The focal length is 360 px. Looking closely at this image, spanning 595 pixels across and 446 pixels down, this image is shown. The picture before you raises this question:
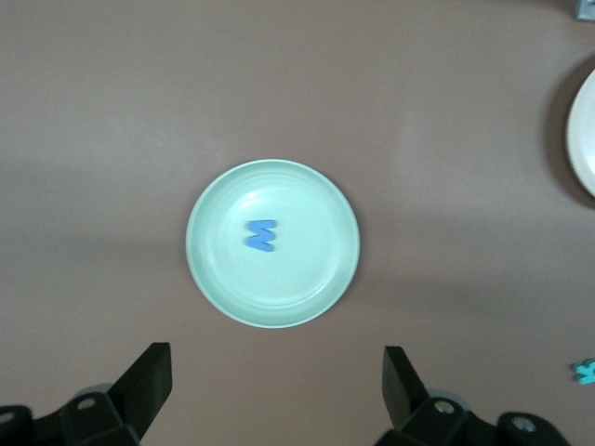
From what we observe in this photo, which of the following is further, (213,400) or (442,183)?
(213,400)

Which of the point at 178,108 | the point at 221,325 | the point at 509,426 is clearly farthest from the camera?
the point at 221,325

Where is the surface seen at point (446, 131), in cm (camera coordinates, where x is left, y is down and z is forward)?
(-17.6, -11.5, 43.1)

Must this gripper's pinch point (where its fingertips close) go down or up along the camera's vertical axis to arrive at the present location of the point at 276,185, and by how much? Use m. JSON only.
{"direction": "up", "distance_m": 0.112}

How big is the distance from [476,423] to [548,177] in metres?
0.434

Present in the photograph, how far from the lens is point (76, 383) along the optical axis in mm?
468

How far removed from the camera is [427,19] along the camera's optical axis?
16.44 inches

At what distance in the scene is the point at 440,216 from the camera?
44.2 cm

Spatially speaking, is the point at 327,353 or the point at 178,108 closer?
the point at 178,108

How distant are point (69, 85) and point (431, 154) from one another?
443 mm

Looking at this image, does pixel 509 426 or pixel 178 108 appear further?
pixel 178 108

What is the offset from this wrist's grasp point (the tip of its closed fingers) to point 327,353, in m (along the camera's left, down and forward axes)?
(-0.045, 0.100, 0.297)

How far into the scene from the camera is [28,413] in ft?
0.349

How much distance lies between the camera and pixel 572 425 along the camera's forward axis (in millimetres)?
471

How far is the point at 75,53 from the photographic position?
0.424m

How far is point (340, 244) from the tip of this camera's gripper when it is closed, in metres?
0.278

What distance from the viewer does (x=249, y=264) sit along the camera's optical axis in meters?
0.443

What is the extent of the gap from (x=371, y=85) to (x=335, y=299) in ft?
0.846

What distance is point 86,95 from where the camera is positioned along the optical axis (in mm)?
429

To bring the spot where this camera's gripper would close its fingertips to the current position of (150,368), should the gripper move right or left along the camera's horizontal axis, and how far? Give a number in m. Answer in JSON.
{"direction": "left", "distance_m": 0.045}

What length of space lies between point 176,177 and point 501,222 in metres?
0.404

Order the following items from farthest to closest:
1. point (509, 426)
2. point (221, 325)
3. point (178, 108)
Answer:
point (221, 325)
point (178, 108)
point (509, 426)

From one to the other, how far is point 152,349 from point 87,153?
0.379 m

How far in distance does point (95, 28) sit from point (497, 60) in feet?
1.564

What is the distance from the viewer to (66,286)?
454 mm

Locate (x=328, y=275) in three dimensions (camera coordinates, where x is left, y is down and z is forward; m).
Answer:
(-0.034, 0.059, 0.438)

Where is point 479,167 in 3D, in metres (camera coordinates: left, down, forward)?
(-0.217, -0.072, 0.436)
